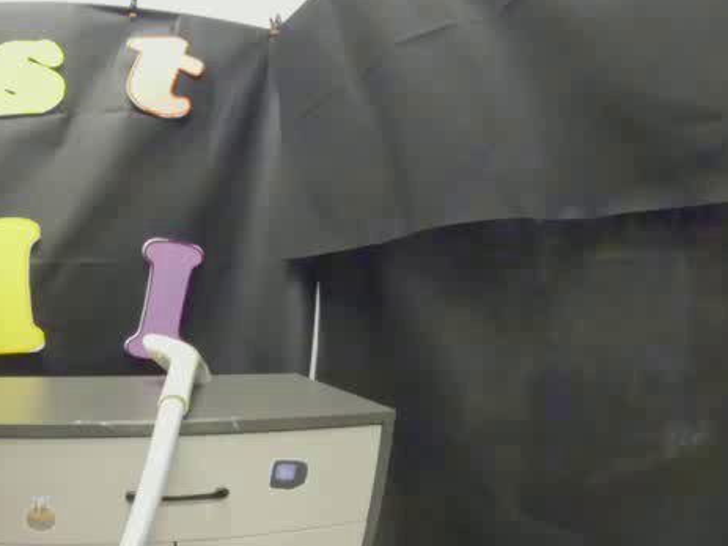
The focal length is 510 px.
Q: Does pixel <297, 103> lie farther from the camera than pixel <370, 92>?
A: yep
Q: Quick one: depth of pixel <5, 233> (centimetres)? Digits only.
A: 83.1
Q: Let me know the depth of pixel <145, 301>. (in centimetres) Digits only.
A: 98.9
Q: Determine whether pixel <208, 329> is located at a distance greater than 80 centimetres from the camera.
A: yep
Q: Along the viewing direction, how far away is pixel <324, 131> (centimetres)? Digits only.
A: 102.9
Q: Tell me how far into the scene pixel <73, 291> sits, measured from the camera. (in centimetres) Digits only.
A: 90.1
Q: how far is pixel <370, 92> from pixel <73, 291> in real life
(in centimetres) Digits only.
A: 74.9
